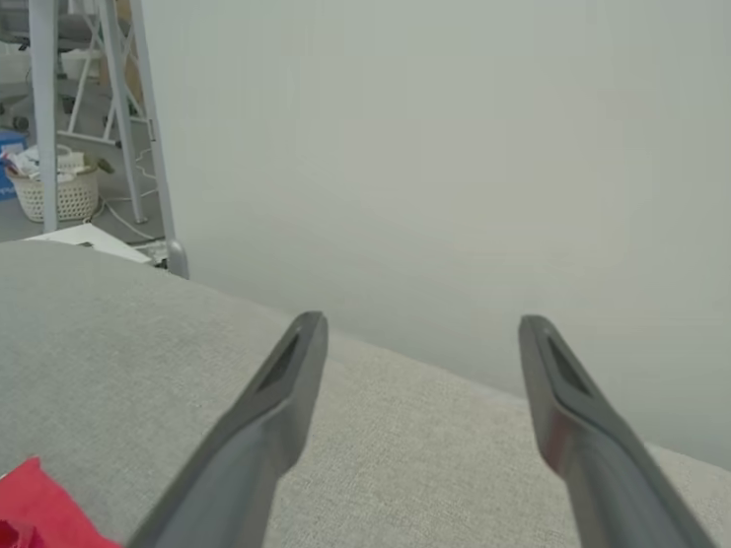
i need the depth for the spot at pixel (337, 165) 65.8 centimeters
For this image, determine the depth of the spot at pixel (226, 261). 87.7 centimeters
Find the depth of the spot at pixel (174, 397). 38.9 centimeters
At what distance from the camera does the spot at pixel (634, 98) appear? 43.9 centimeters
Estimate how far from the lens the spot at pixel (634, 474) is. 6.6 centimeters
